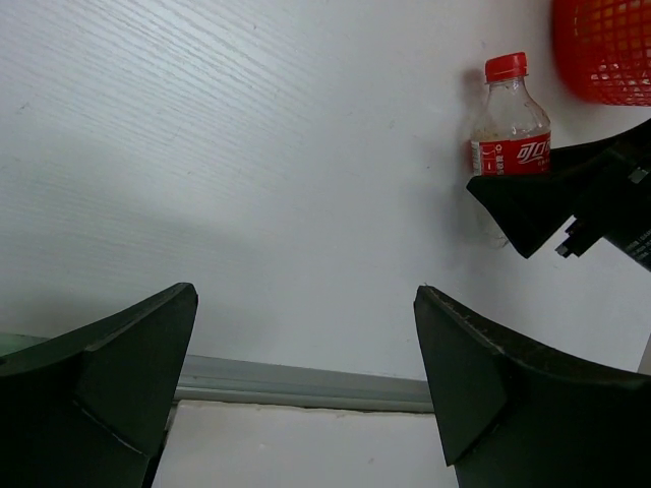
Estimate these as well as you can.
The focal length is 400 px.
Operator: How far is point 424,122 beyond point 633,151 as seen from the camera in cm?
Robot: 8.4
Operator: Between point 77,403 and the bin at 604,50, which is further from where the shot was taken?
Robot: bin at 604,50
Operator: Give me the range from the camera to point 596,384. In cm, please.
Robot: 5.3
